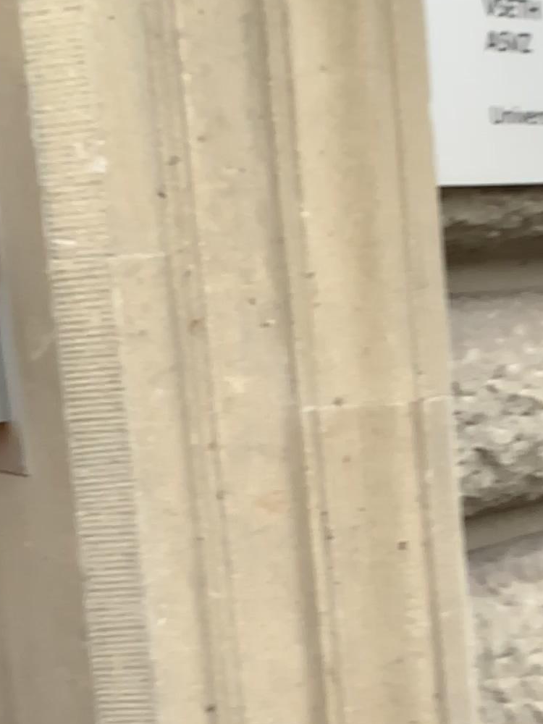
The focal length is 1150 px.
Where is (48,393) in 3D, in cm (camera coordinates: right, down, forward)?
(-15, 2, 79)

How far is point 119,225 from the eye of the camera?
0.78 metres

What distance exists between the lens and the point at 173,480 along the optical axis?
800mm

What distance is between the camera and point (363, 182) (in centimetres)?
83

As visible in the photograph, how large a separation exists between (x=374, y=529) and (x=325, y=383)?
114mm

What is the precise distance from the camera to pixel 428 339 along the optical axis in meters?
0.84

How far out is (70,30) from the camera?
0.77 meters

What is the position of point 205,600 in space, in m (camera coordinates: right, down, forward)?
(-0.05, 0.17, 0.81)

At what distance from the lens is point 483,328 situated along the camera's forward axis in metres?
1.01

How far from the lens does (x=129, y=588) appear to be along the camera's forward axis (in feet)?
2.58

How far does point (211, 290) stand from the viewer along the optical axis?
80 cm

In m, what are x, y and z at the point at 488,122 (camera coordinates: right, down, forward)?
(0.18, -0.20, 0.97)

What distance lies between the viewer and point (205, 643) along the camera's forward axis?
81cm

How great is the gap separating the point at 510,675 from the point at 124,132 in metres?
0.58
